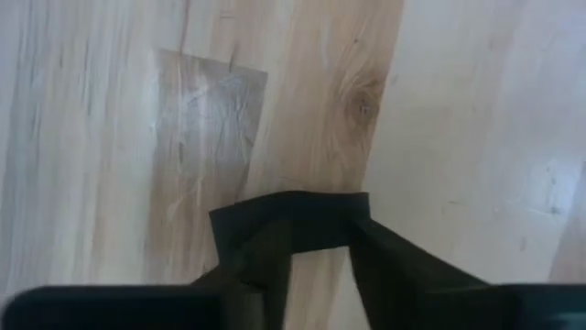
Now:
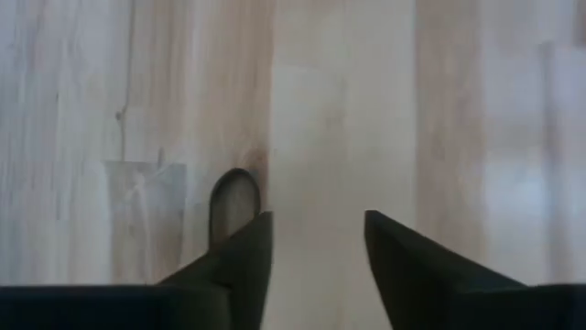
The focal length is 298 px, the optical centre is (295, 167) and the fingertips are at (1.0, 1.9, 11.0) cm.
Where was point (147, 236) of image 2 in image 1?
[202, 161]
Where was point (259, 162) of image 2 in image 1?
[371, 89]
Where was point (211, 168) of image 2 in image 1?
[301, 83]
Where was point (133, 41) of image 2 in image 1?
out of view
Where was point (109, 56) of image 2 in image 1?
out of view
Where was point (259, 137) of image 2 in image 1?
[379, 51]
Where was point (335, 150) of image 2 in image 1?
[483, 92]
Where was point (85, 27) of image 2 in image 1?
out of view
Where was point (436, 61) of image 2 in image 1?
out of view
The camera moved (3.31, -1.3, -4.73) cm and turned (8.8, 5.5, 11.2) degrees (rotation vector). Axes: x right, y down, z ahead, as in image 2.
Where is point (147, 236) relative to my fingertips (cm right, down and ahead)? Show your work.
Match in image 1: (202, 161)
Lens distortion: small
Corrected for the turn = (202, 161) rotated by (-8.8, -5.5, -11.2) degrees = (173, 229)
Shift in x = 173 - 147 = 26 px
Pixels from centre = 173 - 295 = -122 px
Depth = (focal length * move right - pixels from centre * move ahead) / shift = (298 * 3.31 - (-122) * (-4.73)) / 26 = (986.38 - 577.06) / 26 = 409.32 / 26 = 15.7 cm
Right of the camera = (x - centre x) * depth / focal length = (147 - 295) * 15.7 / 298 = -7.8 cm
Down from the camera = (y - centre y) * depth / focal length = (236 - 167) * 15.7 / 298 = 3.6 cm
Offset = (right, down, depth) - fingertips = (-7.8, 3.6, 15.7) - (1.0, 1.9, 11.0) = (-8.8, 1.7, 4.7) cm
Would the fingertips close on that exact spot? no
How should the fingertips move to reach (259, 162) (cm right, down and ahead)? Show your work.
Match in image 1: (371, 89)
Lens distortion: small
Corrected for the turn = (371, 89) rotated by (-8.8, -5.5, -11.2) degrees = (328, 127)
Shift in x = 328 - 259 = 69 px
Pixels from centre = 328 - 295 = 33 px
Depth = (focal length * move right - pixels from centre * move ahead) / shift = (298 * 3.31 - 33 * (-4.73)) / 69 = (986.38 - (-156.09)) / 69 = 1142.47 / 69 = 16.6 cm
Right of the camera = (x - centre x) * depth / focal length = (259 - 295) * 16.6 / 298 = -2.0 cm
Down from the camera = (y - centre y) * depth / focal length = (162 - 167) * 16.6 / 298 = -0.3 cm
Offset = (right, down, depth) - fingertips = (-2.0, -0.3, 16.6) - (1.0, 1.9, 11.0) = (-3.0, -2.2, 5.6) cm
Would the fingertips close on that exact spot? no
